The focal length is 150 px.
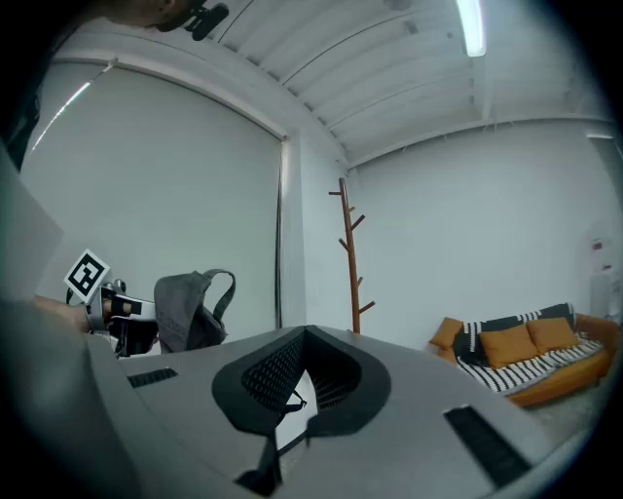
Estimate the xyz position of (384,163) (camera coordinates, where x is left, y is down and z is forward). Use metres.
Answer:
(-0.922, -1.097, 1.549)

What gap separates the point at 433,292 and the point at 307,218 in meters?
1.330

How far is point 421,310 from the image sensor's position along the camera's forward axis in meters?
1.156

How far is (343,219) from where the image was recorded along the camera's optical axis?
1.434m

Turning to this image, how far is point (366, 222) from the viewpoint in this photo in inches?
64.45

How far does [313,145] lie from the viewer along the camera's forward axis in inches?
49.21

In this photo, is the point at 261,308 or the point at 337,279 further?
the point at 337,279

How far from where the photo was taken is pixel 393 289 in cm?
135.8

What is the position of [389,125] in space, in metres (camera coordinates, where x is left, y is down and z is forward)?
(-0.894, -1.427, 1.234)

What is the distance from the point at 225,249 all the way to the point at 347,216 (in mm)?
693

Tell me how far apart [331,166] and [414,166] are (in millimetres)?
951

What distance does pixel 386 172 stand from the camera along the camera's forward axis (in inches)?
60.05

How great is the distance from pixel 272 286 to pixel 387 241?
124.3cm

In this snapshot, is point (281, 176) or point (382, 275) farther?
point (382, 275)

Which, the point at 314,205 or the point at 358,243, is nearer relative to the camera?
the point at 314,205

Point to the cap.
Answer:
(190, 310)

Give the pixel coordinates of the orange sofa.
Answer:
(526,352)

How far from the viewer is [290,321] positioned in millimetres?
909

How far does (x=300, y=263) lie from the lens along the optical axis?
912 millimetres

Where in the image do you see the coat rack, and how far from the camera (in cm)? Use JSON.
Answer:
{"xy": [349, 256], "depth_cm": 66.7}
